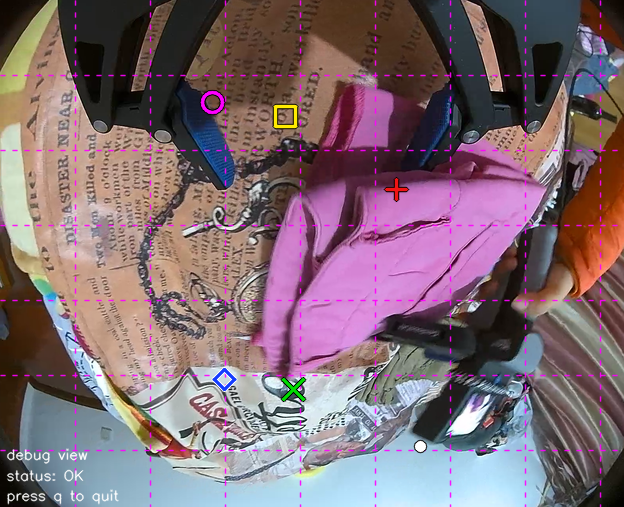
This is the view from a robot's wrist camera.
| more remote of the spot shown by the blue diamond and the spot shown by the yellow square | the spot shown by the blue diamond |
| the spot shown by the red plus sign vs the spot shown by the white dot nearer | the spot shown by the red plus sign |
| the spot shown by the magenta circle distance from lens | 10.2 cm |
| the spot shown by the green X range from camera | 28.8 cm |
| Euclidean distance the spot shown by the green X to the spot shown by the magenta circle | 32.1 cm |
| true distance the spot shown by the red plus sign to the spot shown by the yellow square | 6.4 cm |
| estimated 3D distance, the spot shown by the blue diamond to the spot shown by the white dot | 167.3 cm |
